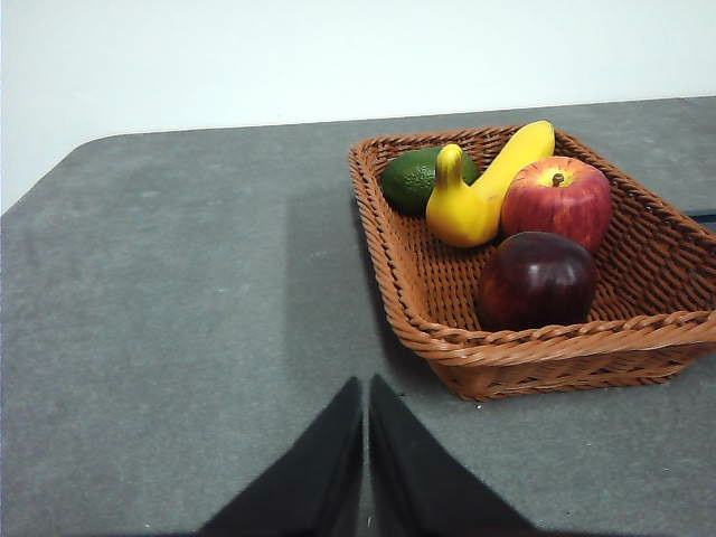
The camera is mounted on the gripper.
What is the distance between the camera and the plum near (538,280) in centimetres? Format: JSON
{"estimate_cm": 26.5}
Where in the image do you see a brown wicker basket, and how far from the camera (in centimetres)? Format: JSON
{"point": [408, 293], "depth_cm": 25.2}
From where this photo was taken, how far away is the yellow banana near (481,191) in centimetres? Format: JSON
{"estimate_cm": 36.2}
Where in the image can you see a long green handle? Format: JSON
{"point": null}
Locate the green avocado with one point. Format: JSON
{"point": [415, 177]}
